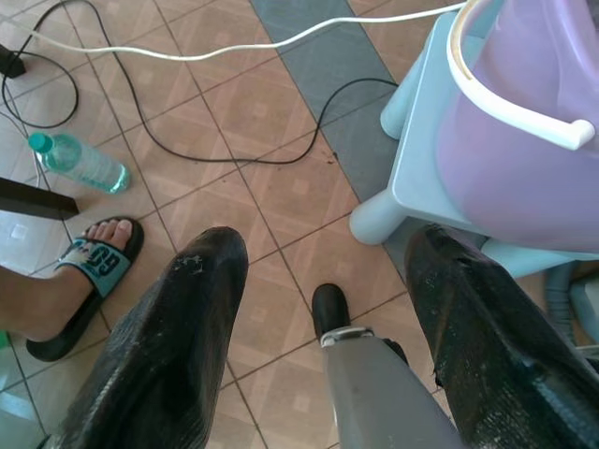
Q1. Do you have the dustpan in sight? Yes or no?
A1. no

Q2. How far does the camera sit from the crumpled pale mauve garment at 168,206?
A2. I can't answer that: there isn't a crumpled pale mauve garment in the photo.

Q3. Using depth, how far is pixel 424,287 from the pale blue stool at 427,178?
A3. about 0.420 meters

